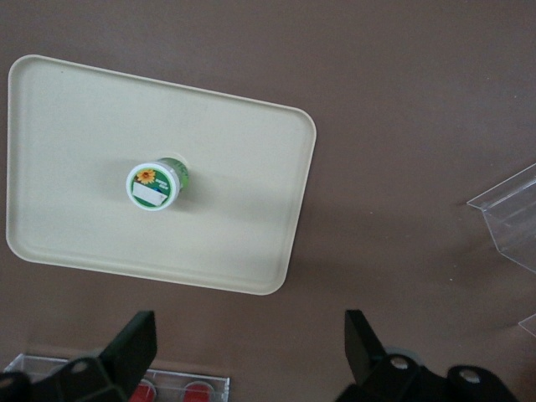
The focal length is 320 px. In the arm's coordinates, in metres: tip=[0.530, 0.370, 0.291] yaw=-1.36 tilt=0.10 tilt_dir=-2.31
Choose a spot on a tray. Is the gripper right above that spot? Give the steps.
Tray: pixel (243, 208)
Spot straight below the gripper: (252, 194)
Error right in the picture ≈ -0.013 m
Error up in the picture ≈ -0.020 m
Picture right, in the arm's axes = (cos(yaw), sin(yaw)) = (cos(-1.36), sin(-1.36)) = (0.209, -0.978)
Picture up, in the arm's axes = (-sin(yaw), cos(yaw)) = (0.978, 0.209)
Move = error right × picture right + error up × picture up = -0.013 × (0.209, -0.978) + (-0.020) × (0.978, 0.209) = (-0.022, 0.009) m
Target = tip + move = (0.530, 0.370) + (-0.022, 0.009) = (0.508, 0.379) m
Distance to move = √((-0.022)² + 0.009²) = 0.024 m
Lined up (within 0.02 m)? 0.024 ≥ 0.02, so no
